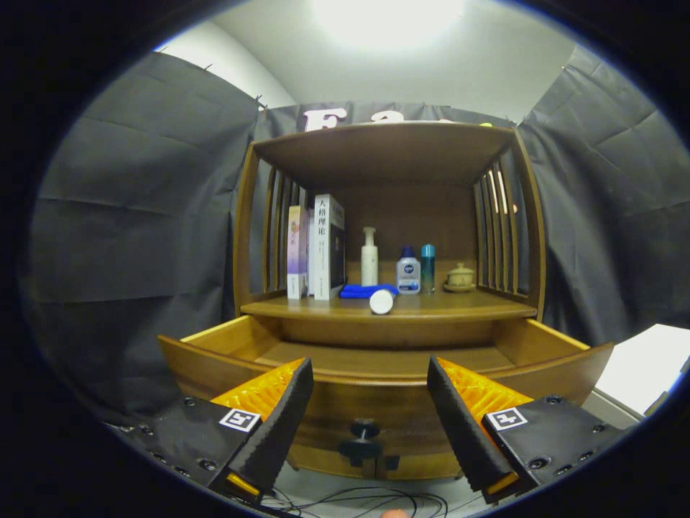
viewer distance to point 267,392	0.10 meters.
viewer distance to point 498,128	0.31 meters.
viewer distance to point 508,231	0.43 meters.
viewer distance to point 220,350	0.30 meters.
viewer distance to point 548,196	0.89 meters.
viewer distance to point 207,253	0.85 meters.
